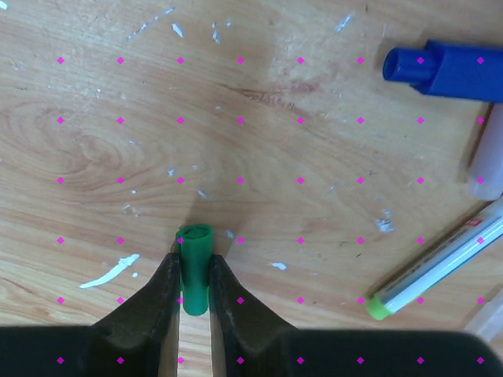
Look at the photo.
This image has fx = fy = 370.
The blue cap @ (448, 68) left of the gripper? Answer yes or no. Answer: No.
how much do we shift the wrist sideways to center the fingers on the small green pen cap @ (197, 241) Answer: 0.6 centimetres right.
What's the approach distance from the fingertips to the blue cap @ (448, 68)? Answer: 0.9 centimetres.
